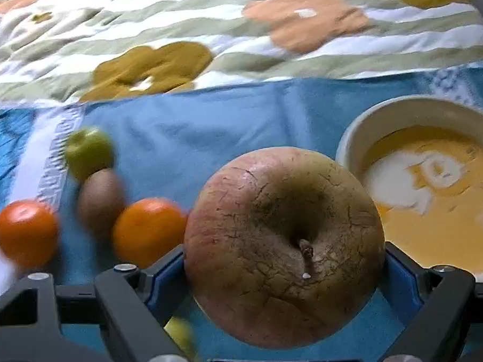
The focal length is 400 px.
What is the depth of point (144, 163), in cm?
36.6
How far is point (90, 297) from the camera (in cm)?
8.9
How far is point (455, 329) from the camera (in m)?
0.073
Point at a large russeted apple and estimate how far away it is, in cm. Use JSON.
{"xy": [284, 244], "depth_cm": 11.8}
